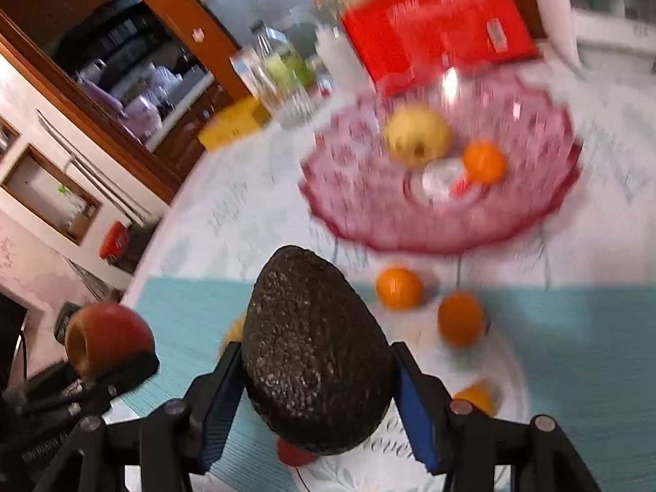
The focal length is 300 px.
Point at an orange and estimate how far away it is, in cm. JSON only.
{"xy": [399, 287], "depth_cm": 22.1}
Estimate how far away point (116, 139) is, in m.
1.00
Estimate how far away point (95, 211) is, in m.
1.34
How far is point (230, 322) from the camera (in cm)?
34.3
